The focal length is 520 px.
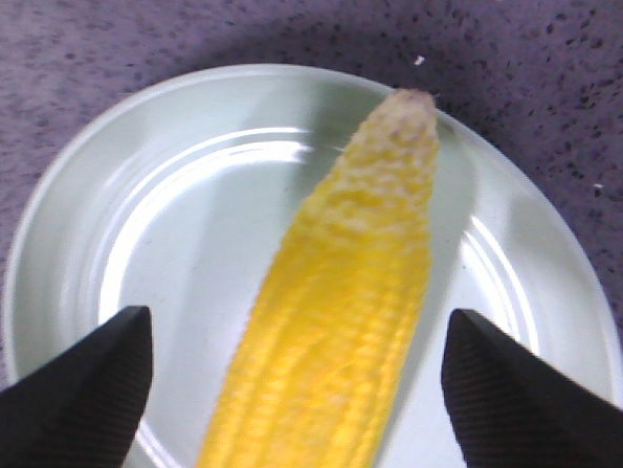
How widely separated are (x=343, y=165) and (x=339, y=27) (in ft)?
0.179

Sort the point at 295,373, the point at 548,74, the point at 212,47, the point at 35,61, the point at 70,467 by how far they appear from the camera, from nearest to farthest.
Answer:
the point at 70,467 < the point at 295,373 < the point at 548,74 < the point at 212,47 < the point at 35,61

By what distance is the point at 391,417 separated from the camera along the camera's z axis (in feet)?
0.582

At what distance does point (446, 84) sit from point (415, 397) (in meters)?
0.100

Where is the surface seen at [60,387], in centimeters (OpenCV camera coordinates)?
(-3.9, 2.4, 8.1)

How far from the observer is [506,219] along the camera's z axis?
14.0 centimetres

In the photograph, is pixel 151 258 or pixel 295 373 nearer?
pixel 295 373

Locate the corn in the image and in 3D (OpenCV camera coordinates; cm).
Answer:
[343, 306], at (0.8, 1.7, 12.1)

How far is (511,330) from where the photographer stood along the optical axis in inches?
6.15

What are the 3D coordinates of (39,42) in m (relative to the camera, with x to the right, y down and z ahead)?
(-0.102, -0.072, 0.191)

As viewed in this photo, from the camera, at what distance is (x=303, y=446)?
0.128m

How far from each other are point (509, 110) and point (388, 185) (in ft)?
0.182

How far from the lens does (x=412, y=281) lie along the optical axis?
0.124m

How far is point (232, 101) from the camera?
0.152 metres

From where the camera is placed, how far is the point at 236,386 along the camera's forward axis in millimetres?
131

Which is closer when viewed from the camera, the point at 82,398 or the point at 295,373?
the point at 82,398

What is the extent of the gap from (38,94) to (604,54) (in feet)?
0.633

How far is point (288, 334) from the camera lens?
12.3cm
